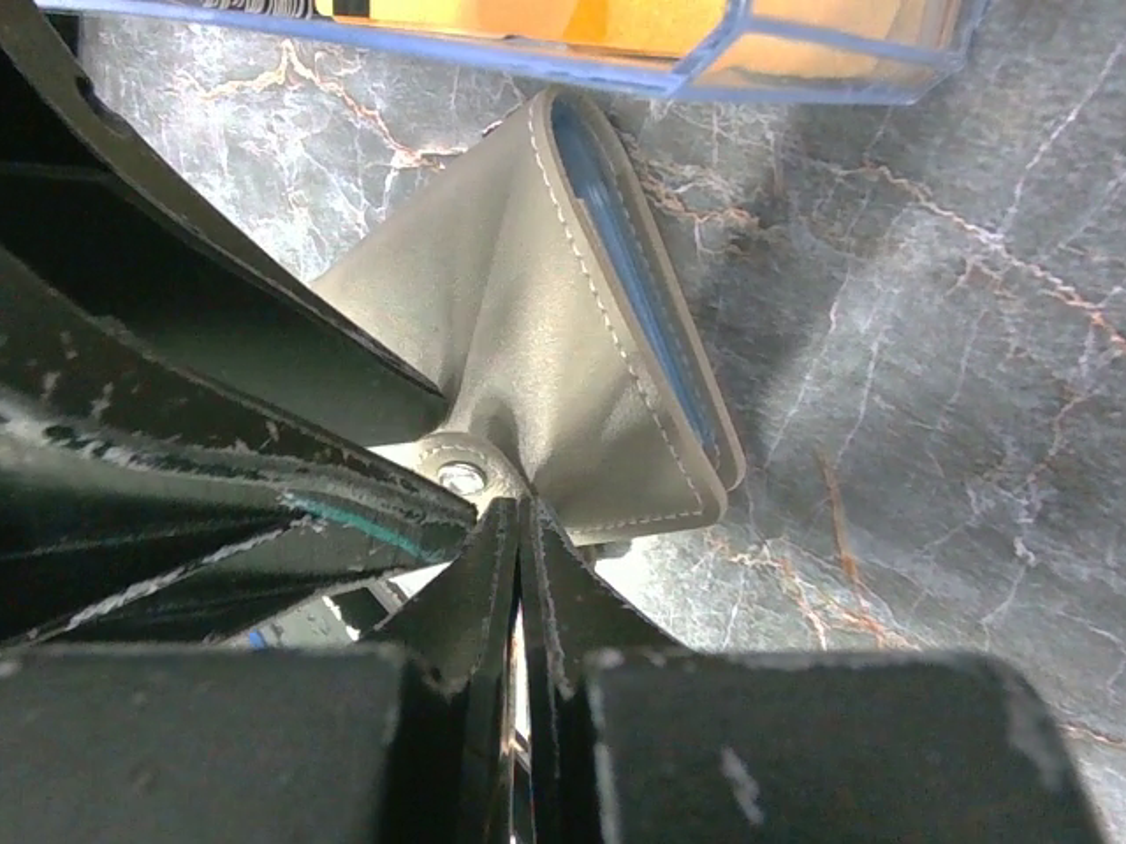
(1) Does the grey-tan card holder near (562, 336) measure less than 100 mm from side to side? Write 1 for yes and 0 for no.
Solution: 1
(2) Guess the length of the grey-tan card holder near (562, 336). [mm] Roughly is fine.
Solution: ~76 mm
